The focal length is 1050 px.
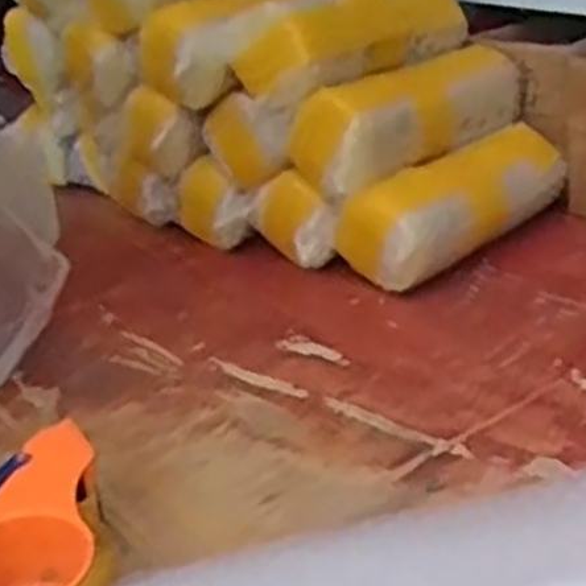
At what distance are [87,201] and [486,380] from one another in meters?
0.571

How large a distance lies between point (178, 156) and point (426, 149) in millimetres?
238

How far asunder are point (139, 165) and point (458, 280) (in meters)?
0.348

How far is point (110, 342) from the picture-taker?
0.882 meters

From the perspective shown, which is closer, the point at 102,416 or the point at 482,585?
the point at 482,585

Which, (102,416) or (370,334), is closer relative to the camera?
(102,416)

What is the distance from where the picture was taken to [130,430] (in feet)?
2.396

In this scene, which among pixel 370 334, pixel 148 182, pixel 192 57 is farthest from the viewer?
pixel 148 182

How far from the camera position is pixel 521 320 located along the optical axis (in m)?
0.818

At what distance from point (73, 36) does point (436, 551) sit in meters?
0.712

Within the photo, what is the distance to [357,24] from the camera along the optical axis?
914 mm

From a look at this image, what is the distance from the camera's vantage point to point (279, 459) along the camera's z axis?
68.5cm

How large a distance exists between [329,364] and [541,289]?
0.202 m

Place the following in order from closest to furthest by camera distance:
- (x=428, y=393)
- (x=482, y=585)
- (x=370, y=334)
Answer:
(x=482, y=585) → (x=428, y=393) → (x=370, y=334)

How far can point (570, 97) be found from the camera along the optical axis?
3.112 ft

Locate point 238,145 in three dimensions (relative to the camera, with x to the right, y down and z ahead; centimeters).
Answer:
(-5.0, -13.3, 94.7)

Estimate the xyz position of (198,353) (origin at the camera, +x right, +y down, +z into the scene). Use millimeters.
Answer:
(-74, 47, 833)

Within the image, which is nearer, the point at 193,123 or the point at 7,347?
the point at 7,347

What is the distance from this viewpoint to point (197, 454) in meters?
0.709

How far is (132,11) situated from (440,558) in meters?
0.661

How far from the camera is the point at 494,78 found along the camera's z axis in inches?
39.09

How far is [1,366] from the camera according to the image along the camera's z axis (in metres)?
0.797

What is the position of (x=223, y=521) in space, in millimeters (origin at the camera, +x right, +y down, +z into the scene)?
(-42, 138, 645)
